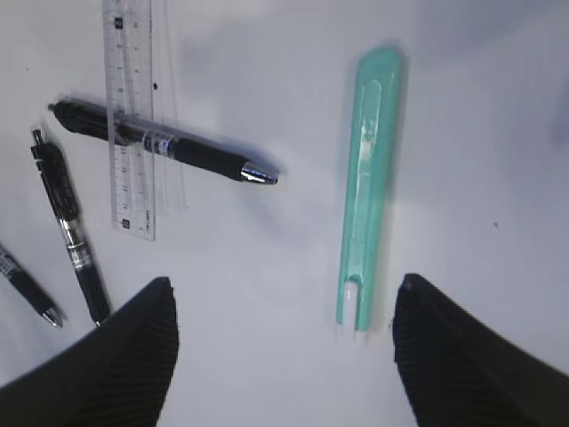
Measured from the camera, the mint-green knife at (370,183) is 7in away.
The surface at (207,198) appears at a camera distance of 9in.
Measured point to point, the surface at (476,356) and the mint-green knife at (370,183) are 4in apart.
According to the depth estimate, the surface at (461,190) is 7in from the camera.
